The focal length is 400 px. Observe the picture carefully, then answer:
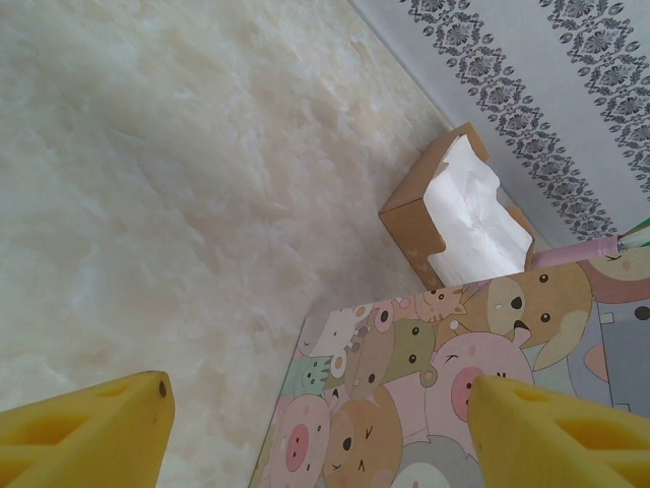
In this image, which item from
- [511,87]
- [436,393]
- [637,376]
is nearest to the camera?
[637,376]

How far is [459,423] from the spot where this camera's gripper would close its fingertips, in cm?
12.7

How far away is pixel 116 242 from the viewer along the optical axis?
256 millimetres

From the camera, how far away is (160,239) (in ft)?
0.907

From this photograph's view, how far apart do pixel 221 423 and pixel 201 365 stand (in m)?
0.042

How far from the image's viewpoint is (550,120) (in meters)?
0.622

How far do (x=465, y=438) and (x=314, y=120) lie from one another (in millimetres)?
328

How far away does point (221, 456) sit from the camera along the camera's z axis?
265 mm

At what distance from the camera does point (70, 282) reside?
23.4 cm

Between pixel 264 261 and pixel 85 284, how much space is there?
0.434 ft

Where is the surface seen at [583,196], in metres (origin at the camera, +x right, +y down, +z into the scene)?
(0.486, -0.093, 0.724)

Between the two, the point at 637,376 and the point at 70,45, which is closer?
the point at 637,376

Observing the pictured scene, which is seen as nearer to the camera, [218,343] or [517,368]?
[517,368]

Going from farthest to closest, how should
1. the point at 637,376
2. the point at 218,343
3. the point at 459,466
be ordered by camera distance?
the point at 218,343, the point at 459,466, the point at 637,376

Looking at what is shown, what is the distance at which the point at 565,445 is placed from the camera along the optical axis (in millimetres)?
61

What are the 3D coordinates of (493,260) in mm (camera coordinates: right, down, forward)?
(220, 17, 501)

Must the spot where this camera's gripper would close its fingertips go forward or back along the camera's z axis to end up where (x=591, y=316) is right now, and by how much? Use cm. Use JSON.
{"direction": "forward", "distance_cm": 7.8}

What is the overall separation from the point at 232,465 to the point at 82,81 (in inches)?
10.97

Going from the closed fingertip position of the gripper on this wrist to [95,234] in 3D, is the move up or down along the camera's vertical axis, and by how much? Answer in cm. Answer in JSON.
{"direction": "up", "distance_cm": 4.2}

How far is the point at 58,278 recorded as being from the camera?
0.230m

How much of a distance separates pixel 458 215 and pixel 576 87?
0.297 metres

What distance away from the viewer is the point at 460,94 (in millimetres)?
626

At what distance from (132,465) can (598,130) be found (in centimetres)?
75.1

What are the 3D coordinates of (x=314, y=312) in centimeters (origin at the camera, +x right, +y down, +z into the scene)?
(-0.3, 5.7, 35.0)

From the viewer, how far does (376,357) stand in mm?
254

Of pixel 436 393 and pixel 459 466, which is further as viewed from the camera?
pixel 436 393

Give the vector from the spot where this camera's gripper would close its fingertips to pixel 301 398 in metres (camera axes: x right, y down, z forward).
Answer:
(-0.013, 0.074, 0.193)
